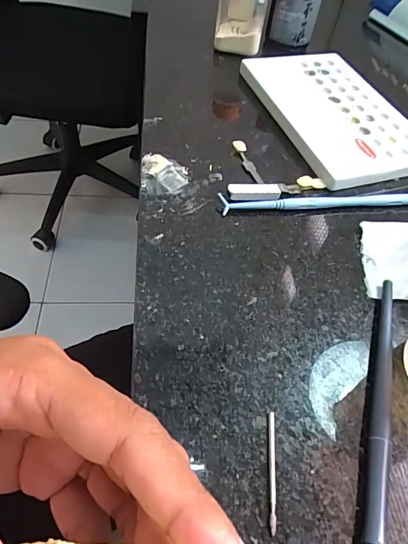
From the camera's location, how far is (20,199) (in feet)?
4.199

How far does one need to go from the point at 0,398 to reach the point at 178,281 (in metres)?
0.109

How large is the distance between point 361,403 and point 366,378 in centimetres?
1.2

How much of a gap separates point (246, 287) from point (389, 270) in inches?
3.32

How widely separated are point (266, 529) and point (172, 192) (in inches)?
6.93

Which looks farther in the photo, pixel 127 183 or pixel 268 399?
pixel 127 183

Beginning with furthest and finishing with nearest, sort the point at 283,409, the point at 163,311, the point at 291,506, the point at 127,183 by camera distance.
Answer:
the point at 127,183 → the point at 163,311 → the point at 283,409 → the point at 291,506

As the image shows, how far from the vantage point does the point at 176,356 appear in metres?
0.184

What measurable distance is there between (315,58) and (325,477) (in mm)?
331

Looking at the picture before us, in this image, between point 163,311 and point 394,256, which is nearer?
point 163,311

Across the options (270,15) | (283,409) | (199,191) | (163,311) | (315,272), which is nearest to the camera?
(283,409)

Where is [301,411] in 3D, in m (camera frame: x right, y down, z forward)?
(0.042, 0.060, 0.175)

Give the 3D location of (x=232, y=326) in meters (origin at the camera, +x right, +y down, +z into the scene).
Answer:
(0.014, 0.026, 0.196)

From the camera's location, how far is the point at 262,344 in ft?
0.628

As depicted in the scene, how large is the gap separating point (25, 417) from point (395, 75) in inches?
21.64

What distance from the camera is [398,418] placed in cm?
17.7

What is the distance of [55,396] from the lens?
11.2 cm

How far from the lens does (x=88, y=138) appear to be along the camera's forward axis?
3.965 ft

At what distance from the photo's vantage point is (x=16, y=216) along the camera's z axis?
1302 millimetres

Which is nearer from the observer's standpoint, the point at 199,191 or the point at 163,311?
the point at 163,311

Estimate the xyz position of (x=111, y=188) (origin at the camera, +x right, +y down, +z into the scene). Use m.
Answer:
(-0.287, -0.261, 1.244)

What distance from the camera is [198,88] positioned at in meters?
0.392

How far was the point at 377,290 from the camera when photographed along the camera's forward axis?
0.710ft
